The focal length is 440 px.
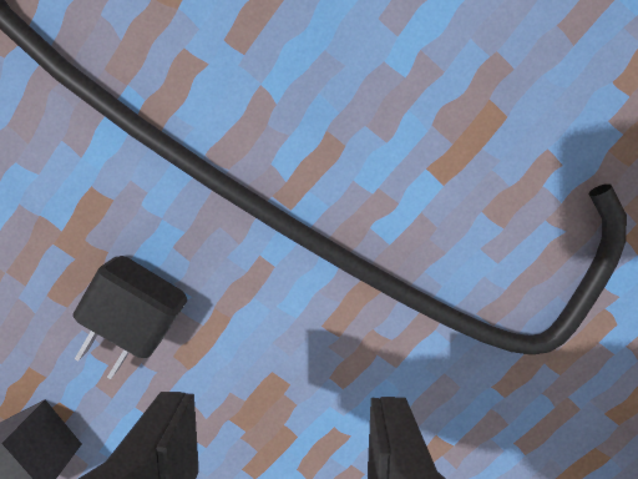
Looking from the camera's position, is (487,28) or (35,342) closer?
(487,28)

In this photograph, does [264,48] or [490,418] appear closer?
[264,48]

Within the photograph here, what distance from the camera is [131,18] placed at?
134mm

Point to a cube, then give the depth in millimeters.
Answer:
(35, 444), 162 millimeters

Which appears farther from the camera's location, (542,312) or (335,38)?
(542,312)

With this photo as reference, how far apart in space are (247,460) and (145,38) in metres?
0.159

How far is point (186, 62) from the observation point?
0.137 m

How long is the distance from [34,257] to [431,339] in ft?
0.477

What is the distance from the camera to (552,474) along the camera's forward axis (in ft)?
0.581

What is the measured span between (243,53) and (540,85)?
0.092 metres

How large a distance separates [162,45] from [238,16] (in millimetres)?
25

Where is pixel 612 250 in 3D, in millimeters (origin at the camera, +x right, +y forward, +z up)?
(95, 143, -3)

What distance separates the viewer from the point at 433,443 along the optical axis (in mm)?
175

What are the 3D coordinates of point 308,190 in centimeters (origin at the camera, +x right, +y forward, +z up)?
(-0.4, 14.7, 1.6)

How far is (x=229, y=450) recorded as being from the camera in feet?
0.586

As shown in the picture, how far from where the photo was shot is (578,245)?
15.0 cm

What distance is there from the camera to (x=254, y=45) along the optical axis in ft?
0.444

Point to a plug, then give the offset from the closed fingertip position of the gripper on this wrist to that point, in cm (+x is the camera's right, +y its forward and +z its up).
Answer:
(128, 308), offset (-5.2, 3.5, 2.5)

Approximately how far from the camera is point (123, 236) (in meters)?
0.154
